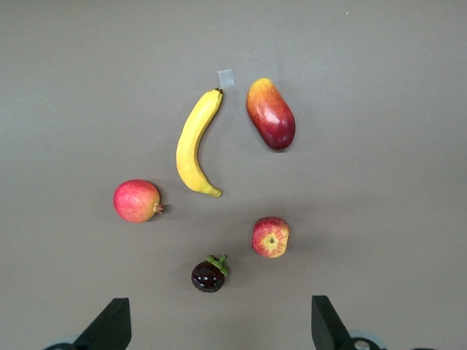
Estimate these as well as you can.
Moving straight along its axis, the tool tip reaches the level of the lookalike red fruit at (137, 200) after 0.358 m.
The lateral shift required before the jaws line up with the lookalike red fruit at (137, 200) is 0.167 m to the left.
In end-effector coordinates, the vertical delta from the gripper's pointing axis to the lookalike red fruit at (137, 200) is 0.009 m up.
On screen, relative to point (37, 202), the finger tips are lower.
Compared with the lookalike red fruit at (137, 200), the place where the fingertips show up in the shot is lower.
